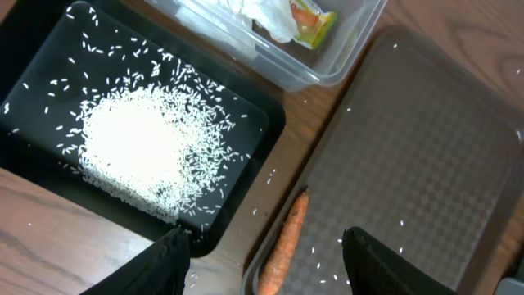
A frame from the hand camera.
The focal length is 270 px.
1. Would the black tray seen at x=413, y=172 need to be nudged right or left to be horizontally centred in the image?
left
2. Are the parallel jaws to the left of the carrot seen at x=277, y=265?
yes
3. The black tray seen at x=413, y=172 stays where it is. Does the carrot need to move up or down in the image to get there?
up
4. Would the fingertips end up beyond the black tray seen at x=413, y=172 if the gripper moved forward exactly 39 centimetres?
yes
